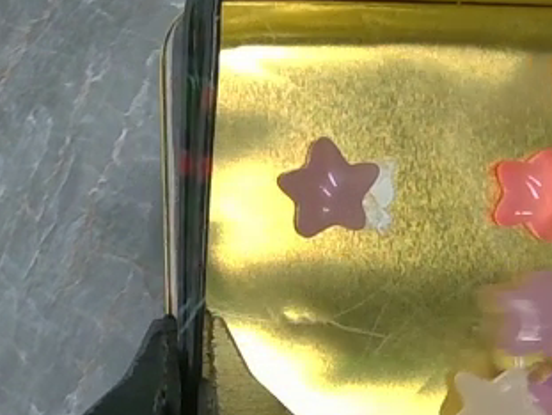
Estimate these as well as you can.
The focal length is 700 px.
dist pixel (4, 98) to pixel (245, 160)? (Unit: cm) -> About 15 cm
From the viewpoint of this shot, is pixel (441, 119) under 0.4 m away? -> Yes
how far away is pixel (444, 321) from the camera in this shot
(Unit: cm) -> About 17 cm
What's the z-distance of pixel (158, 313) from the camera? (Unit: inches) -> About 10 in
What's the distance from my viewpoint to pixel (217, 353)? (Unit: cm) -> About 12 cm
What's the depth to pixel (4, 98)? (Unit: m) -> About 0.27 m
